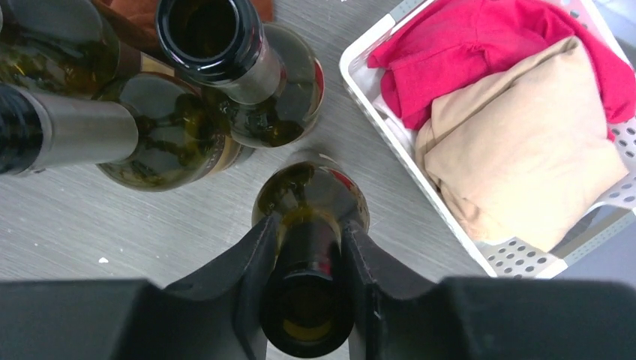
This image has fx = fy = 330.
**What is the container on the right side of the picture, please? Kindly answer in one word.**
Basket

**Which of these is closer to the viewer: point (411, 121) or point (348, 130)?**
Point (411, 121) is in front.

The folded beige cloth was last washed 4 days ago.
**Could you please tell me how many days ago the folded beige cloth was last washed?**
The folded beige cloth was last washed 4 days ago.

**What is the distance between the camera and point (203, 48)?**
Around 91 mm.

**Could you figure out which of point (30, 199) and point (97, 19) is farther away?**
The more distant is point (30, 199).

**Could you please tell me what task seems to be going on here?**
The gripper seems to be picking up or placing a bottle.

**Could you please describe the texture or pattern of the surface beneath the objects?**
Grey with a wood-grain look

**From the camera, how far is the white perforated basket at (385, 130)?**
It's roughly 296 mm from the lens.

